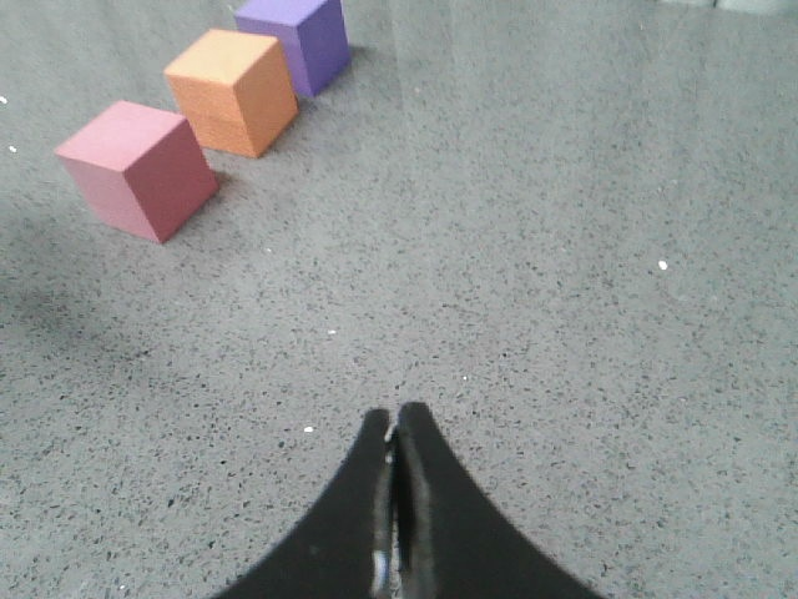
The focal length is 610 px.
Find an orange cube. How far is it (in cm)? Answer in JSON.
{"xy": [231, 80], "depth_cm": 41.2}
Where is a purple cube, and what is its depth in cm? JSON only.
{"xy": [308, 25], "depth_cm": 46.6}
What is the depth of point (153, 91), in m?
0.535
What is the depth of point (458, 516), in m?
0.077
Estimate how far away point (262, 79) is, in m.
0.435
